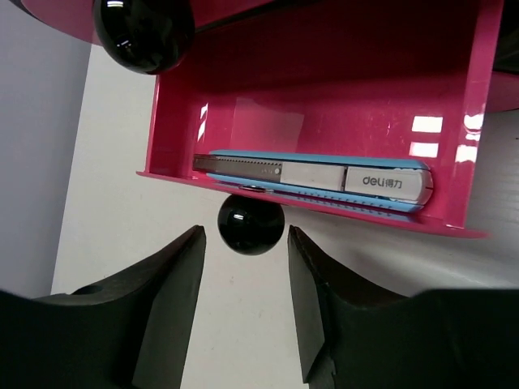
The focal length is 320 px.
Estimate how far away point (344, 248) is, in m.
0.210
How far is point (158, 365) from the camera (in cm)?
8.1
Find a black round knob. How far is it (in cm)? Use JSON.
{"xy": [147, 34], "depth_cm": 9.4}
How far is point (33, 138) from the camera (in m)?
0.620
